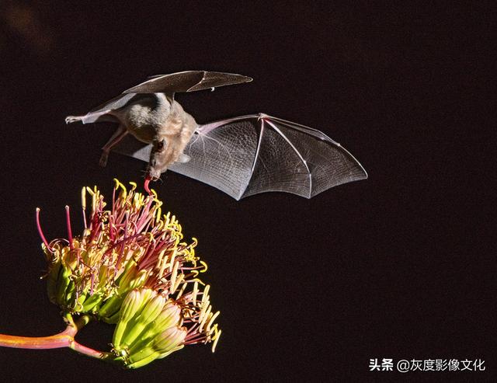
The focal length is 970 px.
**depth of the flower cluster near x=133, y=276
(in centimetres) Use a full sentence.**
The camera is separated from the flower cluster near x=133, y=276 by 70cm.

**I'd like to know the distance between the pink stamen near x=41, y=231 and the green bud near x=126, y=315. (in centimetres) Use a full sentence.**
The vector from the pink stamen near x=41, y=231 to the green bud near x=126, y=315 has a length of 9cm.

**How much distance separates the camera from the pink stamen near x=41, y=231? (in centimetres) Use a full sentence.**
Judging by eye, the pink stamen near x=41, y=231 is 69cm from the camera.

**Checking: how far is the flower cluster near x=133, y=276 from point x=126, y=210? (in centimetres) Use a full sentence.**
The real-world distance between the flower cluster near x=133, y=276 and point x=126, y=210 is approximately 6cm.

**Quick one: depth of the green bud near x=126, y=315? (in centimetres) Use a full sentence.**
From the viewpoint of this photo, the green bud near x=126, y=315 is 68cm away.

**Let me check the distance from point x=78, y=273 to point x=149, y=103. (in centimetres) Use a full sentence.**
In the real scene, point x=78, y=273 and point x=149, y=103 are separated by 22cm, point to point.

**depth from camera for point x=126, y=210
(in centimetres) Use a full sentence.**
The estimated depth of point x=126, y=210 from the camera is 73cm.

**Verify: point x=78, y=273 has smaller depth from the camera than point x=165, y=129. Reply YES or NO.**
YES

